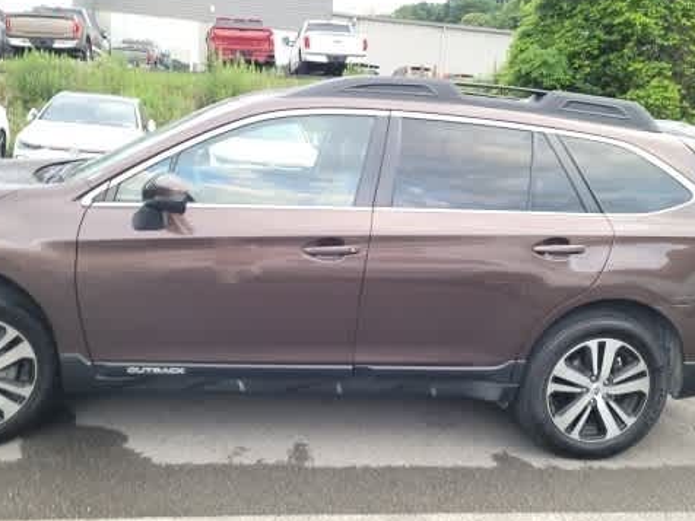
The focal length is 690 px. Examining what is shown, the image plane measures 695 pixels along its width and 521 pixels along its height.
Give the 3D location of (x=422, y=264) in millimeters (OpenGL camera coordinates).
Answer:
(347, -21, -3212)

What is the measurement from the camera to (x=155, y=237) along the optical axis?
3072 millimetres

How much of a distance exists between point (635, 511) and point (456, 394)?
3.08ft

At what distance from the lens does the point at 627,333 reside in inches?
135

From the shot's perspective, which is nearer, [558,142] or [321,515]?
[321,515]

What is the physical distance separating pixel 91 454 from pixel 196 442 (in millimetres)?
491

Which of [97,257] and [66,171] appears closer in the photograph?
[97,257]

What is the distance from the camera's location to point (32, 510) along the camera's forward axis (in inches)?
108

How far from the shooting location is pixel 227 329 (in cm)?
318

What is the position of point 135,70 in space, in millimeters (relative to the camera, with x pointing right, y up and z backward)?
(-5010, 4470, -16397)

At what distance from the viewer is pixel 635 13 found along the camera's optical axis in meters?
17.0

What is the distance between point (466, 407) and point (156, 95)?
1303 cm

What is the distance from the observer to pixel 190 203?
3142 millimetres

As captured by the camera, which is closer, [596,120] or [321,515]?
[321,515]

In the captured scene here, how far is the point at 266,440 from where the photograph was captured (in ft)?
11.4

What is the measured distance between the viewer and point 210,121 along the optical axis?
3243mm

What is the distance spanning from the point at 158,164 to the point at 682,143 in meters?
2.68

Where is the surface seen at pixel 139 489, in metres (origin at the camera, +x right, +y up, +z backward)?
(-0.90, -0.99, -2.94)

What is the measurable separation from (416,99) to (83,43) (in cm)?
1711

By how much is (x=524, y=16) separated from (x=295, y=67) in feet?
22.8

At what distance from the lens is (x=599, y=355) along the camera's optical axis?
3459mm
